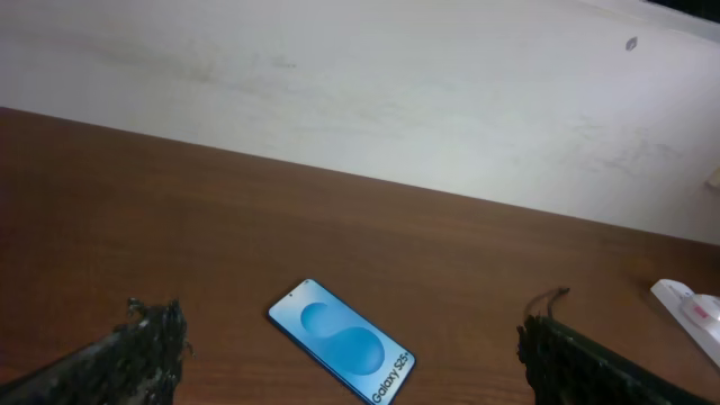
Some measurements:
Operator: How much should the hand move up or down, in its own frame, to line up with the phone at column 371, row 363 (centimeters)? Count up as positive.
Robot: -24.3
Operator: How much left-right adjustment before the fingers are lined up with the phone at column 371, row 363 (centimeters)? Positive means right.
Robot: 1.2
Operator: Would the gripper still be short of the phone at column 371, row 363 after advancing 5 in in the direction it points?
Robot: Yes
